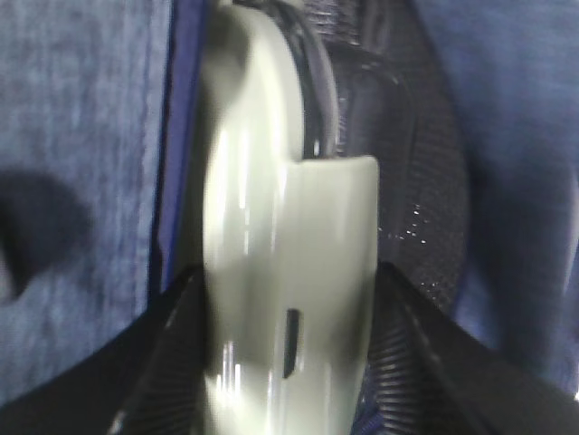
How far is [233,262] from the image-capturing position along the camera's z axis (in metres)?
0.11

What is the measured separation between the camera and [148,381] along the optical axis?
0.07m

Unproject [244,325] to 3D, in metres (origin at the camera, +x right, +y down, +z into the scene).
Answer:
(-0.012, 0.032, 0.114)

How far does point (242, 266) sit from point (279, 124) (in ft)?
0.12

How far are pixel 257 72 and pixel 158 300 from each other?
55mm

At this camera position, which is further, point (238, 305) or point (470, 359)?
point (238, 305)

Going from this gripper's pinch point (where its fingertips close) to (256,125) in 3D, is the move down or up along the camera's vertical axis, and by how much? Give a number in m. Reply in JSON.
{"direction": "up", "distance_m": 0.043}

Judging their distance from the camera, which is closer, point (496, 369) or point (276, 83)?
point (496, 369)

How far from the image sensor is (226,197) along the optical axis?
0.362ft

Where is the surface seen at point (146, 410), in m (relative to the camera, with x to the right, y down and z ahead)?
(-0.023, 0.033, 0.070)

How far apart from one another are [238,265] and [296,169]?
2.9 centimetres

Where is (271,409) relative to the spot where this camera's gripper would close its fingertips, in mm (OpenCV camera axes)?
(-4, 29, -5)

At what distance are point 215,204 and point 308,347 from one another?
43 mm

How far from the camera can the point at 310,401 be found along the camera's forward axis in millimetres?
117

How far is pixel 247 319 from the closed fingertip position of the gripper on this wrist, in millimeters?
14

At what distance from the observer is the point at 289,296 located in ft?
0.35

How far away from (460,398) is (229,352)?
68 millimetres

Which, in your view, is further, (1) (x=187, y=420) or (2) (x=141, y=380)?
(1) (x=187, y=420)

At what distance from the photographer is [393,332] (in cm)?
9.6

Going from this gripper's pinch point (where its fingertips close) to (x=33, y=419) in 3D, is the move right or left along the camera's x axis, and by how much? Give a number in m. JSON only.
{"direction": "left", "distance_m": 0.032}

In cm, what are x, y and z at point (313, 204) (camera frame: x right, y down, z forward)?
(0.5, 0.1, 10.4)

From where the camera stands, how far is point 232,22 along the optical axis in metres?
0.10

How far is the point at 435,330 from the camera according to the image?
84 millimetres

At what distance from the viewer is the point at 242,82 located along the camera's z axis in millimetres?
103

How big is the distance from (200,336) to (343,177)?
0.168 ft
